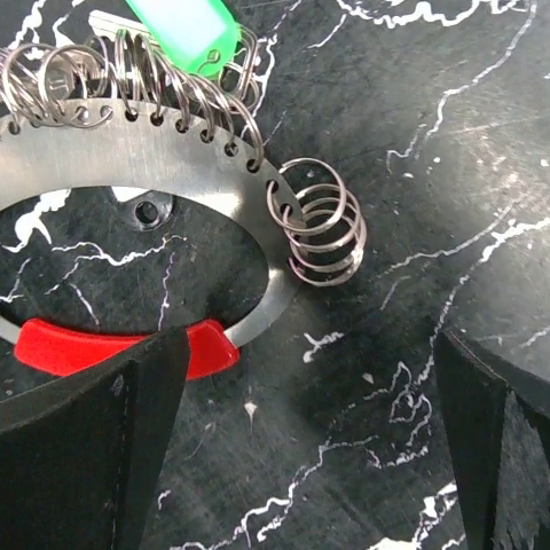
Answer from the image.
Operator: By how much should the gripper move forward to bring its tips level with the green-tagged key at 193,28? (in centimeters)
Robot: Approx. 6.2 cm
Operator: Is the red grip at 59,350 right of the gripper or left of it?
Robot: Left
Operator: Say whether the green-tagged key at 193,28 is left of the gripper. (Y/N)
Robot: Y
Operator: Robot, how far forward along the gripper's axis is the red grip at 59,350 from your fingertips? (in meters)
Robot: Approx. 0.009 m
